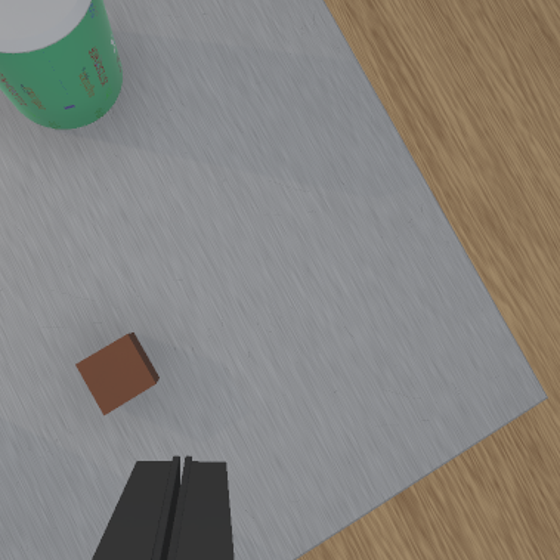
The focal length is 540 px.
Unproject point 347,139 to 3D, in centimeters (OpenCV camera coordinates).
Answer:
(4.7, -9.7, 36.6)

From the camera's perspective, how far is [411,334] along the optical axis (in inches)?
14.31

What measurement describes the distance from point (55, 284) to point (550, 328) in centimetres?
104.6

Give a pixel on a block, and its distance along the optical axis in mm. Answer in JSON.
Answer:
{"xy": [118, 373], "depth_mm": 301}

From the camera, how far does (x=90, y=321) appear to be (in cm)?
33.2

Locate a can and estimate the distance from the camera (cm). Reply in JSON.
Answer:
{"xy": [28, 12], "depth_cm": 23.1}

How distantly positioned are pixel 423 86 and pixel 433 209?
84.5 centimetres

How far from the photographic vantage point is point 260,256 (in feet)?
1.153

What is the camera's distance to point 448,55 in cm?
112.8

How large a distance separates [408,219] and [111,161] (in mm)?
202

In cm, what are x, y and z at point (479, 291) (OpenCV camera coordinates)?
(13.5, 0.7, 37.3)

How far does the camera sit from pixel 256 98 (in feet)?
1.176

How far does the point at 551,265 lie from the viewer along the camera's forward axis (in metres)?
1.128

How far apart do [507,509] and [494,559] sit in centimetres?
9.3

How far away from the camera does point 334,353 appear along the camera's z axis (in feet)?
1.163

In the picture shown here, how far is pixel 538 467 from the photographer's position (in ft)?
3.580
